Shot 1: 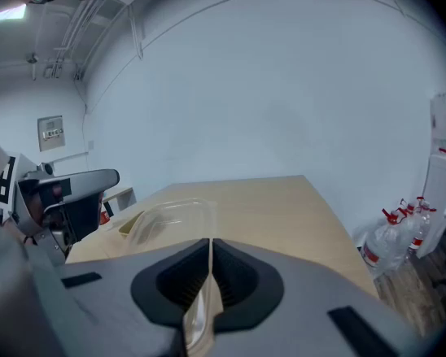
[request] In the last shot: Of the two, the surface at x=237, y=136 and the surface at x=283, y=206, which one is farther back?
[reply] surface at x=237, y=136
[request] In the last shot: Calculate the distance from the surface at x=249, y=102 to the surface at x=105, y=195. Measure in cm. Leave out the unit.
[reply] 188
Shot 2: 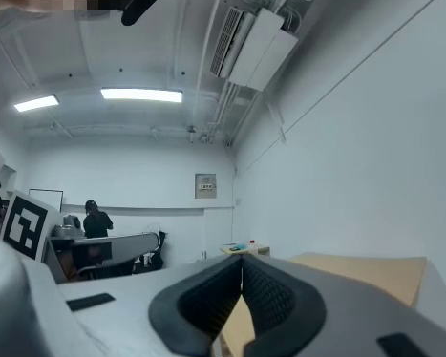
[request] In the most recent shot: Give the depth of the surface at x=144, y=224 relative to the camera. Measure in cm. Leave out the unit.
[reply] 275
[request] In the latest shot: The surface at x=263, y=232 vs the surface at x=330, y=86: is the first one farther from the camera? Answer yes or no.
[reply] yes
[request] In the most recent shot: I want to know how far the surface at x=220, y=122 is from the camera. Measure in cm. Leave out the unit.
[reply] 295
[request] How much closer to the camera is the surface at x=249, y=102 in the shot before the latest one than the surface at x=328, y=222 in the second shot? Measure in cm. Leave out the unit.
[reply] 33
